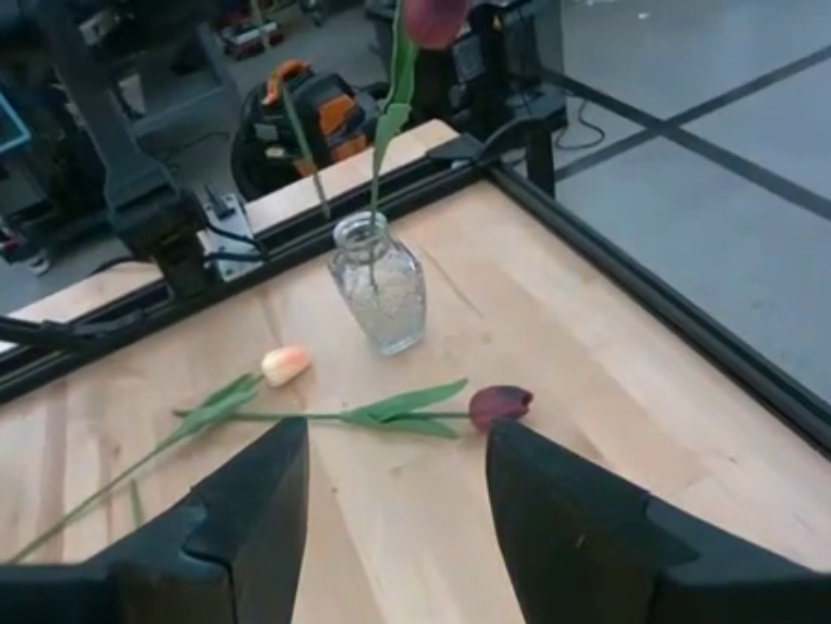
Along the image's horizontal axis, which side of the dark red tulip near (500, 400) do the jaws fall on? left
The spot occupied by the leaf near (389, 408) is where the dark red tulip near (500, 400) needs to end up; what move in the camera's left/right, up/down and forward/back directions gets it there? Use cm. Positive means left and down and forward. [8.0, 1.0, 4.2]
